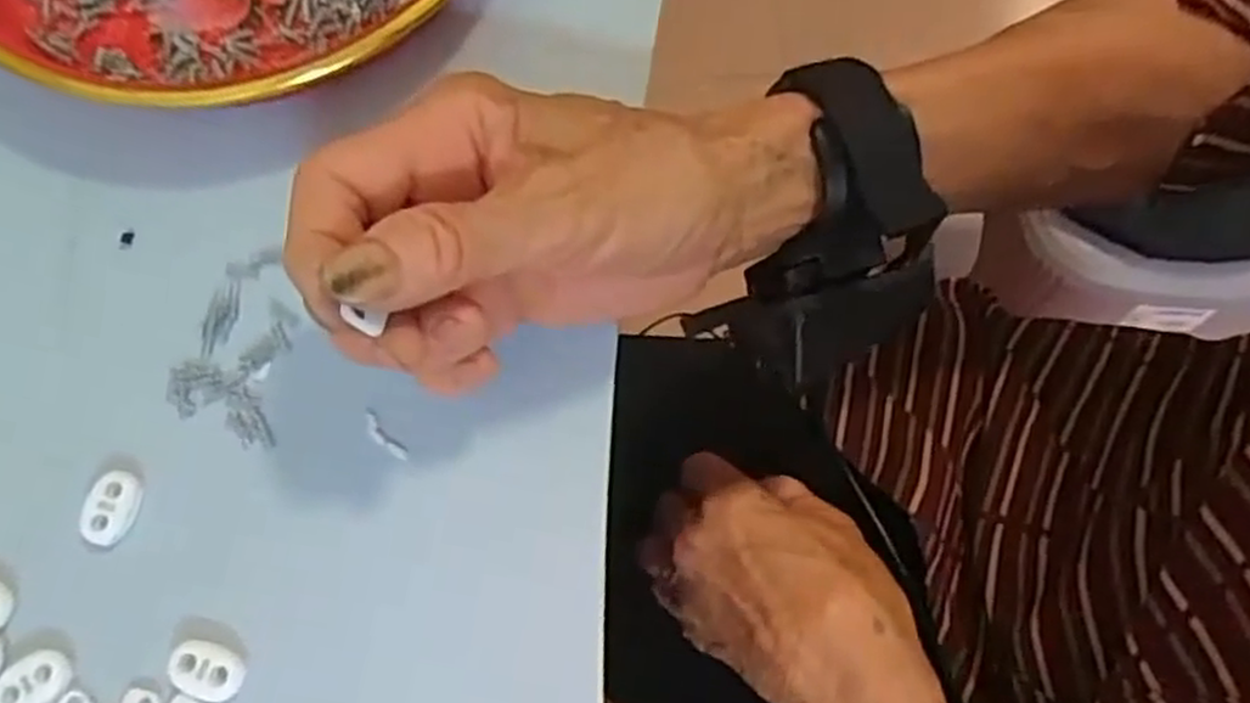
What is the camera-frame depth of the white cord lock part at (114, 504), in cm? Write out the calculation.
Edge pixels: (127, 469), (93, 547)
Actual span across the view ~ 2.5 cm
Span in pixels = sqrt((127 - 93)**2 + (547 - 469)**2) = 85 px
Focal length ~ 890 px
Depth = focal length * actual span / span in pixels = 890 * 2.5 / 85 = 26.2 cm
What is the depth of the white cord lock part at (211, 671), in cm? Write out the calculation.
Edge pixels: (167, 670), (245, 670)
Actual span across the view ~ 2.2 cm
Span in pixels = 245 - 167 = 78 px
Depth = focal length * actual span / span in pixels = 890 * 2.2 / 78 = 25.1 cm
